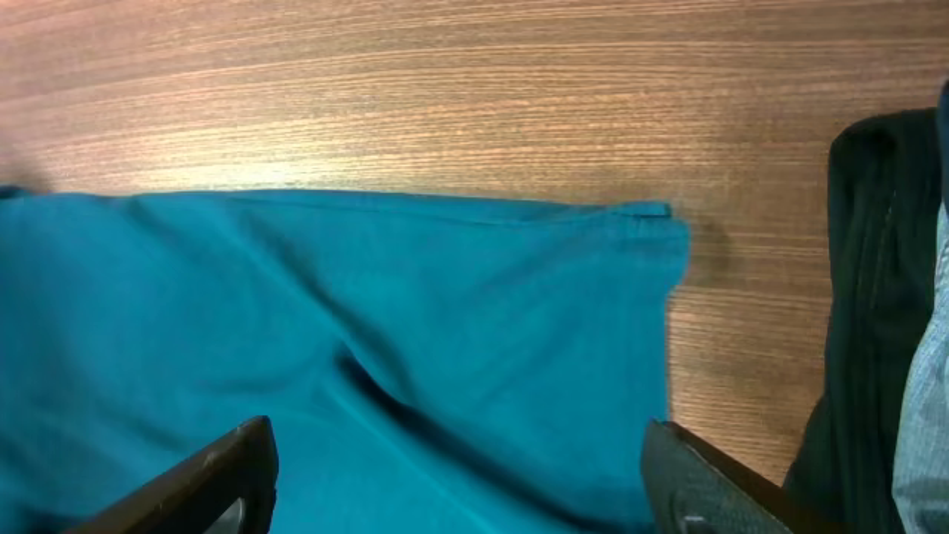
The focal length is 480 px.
How far past the fingertips, in the pointing direction, is the black garment @ 884,198? Give it in cm. Leave out the unit.
=> 11.7
Compute the lateral displacement of the black garment @ 884,198 from the center of the fingertips. Give it in cm. Leave out the unit. Positive means right.
=> 16.8
In the robot's wrist image, does the tool tip move up or down to aim at the black garment @ 884,198?
=> up
